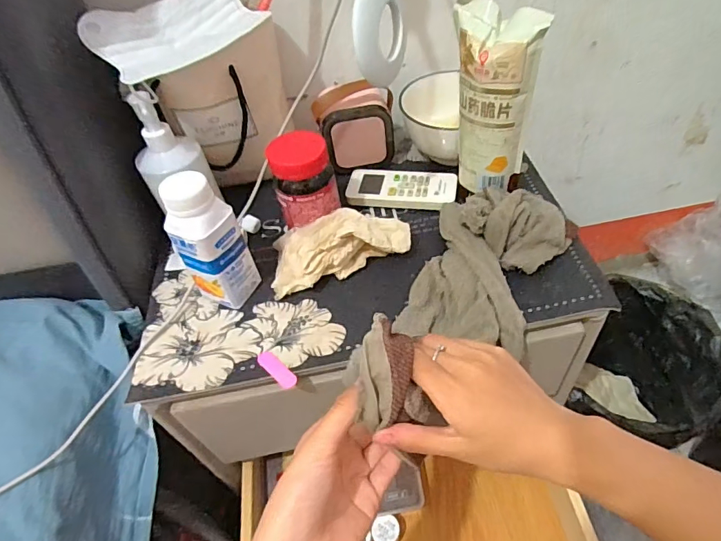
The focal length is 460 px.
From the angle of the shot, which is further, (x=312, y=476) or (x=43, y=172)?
(x=43, y=172)

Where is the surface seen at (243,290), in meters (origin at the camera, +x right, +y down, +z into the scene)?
(-0.116, 0.021, 0.476)

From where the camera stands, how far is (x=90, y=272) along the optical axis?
492mm

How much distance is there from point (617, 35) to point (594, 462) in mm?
602

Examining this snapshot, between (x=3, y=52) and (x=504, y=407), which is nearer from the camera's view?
(x=504, y=407)

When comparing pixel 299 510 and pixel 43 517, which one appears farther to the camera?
pixel 43 517

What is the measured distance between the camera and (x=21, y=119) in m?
0.391

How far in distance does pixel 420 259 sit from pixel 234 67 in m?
0.273

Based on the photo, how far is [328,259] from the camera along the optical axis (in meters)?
0.474

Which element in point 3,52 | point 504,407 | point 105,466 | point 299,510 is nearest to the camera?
point 299,510

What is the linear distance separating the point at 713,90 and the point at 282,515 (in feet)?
2.806

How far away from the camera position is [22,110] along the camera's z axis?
15.33 inches

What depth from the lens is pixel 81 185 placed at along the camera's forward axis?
0.448 m

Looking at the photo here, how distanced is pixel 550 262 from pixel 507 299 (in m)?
0.070

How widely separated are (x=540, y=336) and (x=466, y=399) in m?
0.201

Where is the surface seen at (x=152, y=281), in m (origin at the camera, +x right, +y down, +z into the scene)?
(-0.223, 0.012, 0.523)

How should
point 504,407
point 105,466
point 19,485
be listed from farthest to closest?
point 105,466, point 19,485, point 504,407

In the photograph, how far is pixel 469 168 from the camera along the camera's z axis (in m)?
0.510

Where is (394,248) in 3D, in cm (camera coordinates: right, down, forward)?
(3.6, -2.3, 47.9)

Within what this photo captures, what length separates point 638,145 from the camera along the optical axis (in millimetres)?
746

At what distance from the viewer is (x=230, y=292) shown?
460 mm

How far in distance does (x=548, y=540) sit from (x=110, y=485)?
483mm

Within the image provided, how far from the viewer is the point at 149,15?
1.544 feet
